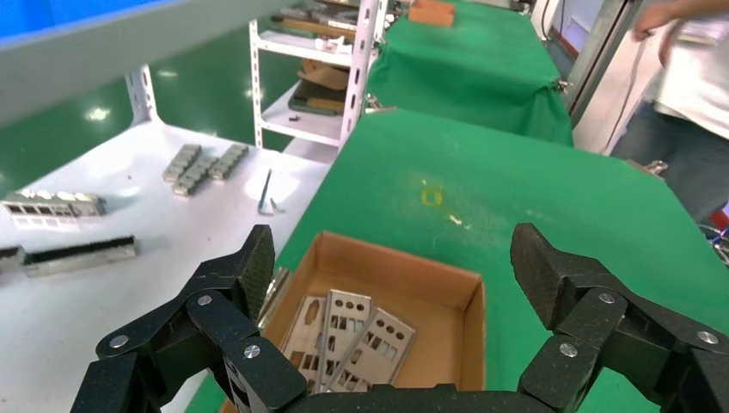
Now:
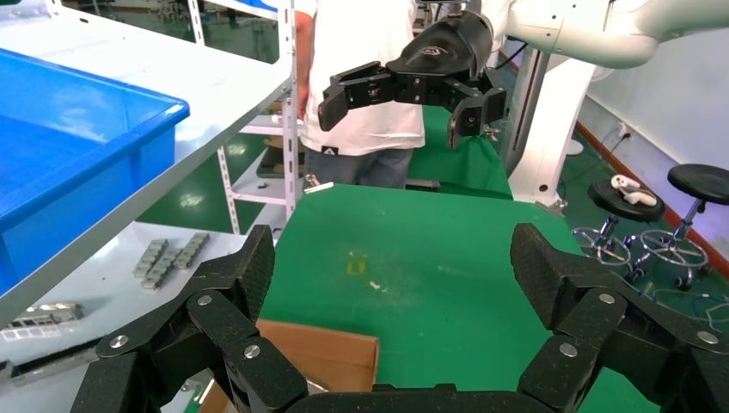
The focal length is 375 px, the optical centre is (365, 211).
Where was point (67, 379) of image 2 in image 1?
[87, 277]
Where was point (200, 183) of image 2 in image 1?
[223, 112]
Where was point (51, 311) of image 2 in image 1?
[69, 202]
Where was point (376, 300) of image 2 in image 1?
[460, 237]
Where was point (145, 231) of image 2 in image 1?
[176, 135]
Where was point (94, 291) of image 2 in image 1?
[118, 189]
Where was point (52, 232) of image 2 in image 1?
out of view
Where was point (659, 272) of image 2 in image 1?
hidden
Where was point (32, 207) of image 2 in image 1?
out of view
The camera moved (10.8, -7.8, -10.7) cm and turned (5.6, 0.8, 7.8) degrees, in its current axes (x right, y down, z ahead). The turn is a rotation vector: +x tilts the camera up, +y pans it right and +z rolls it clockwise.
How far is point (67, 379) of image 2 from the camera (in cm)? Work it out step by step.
Same point in image 1: (87, 277)
Lens distortion: small
With the camera's turn undone = (87, 277) rotated by (-5.6, -0.8, -7.8) degrees = (86, 356)
Parallax in y = 356 − 379 = -23 px
Pixels from centre = 356 − 211 = 145 px
Depth = (focal length × move down − pixels from centre × move ahead) / parallax = (375 × (-7.8) − 145 × (-10.7)) / (-23) = (-2925 − (-1551.5)) / (-23) = -1373.5 / (-23) = 59.7 cm
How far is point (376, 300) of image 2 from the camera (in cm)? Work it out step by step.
Same point in image 1: (460, 237)
Lens distortion: small
With the camera's turn undone = (460, 237) rotated by (-5.6, -0.8, -7.8) degrees = (461, 261)
Parallax in x = 461 − 376 = 85 px
Pixels from centre = 461 − 365 = 96 px
Depth = (focal length × move right − pixels from centre × move ahead) / parallax = (375 × 10.8 − 96 × (-10.7)) / 85 = (4050 − (-1027.2)) / 85 = 5077.2 / 85 = 59.7 cm
